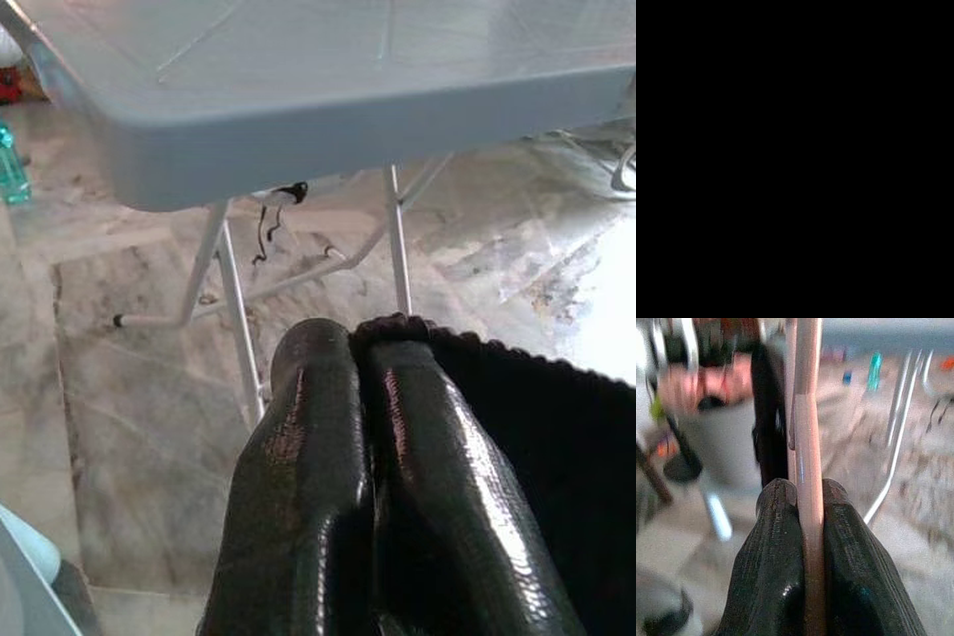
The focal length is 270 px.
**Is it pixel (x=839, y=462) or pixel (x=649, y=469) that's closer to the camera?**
pixel (x=649, y=469)

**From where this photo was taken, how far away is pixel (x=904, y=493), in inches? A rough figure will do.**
44

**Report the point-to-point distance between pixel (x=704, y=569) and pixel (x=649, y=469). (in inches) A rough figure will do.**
19

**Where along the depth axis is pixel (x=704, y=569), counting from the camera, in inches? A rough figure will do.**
38

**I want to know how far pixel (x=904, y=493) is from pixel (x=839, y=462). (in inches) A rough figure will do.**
13

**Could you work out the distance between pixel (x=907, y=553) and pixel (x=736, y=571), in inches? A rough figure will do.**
39

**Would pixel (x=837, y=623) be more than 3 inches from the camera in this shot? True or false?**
False

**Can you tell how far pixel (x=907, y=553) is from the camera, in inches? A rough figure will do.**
37

